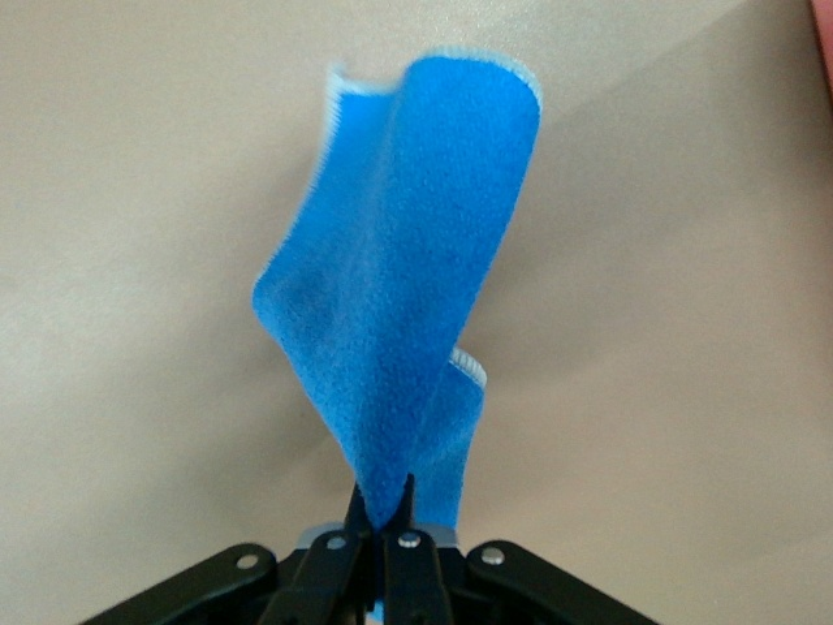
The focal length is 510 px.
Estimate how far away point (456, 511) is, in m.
0.183
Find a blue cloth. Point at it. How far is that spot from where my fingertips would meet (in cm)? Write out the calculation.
Where the fingertips would meet: at (386, 498), depth ≈ 16.4 cm
Blue cloth: at (366, 293), depth ≈ 13.0 cm
Ahead = object depth − fingertip depth = 13.0 − 16.4 = -3.4 cm
Right of the fingertips ≈ -0.3 cm
Down from the fingertips ≈ -6.5 cm
Total distance = √(ahead² + right² + down²) = √((-3.4)² + (-0.3)² + (-6.5)²) = 7.3 cm
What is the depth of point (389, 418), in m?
0.125
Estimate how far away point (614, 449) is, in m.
0.319
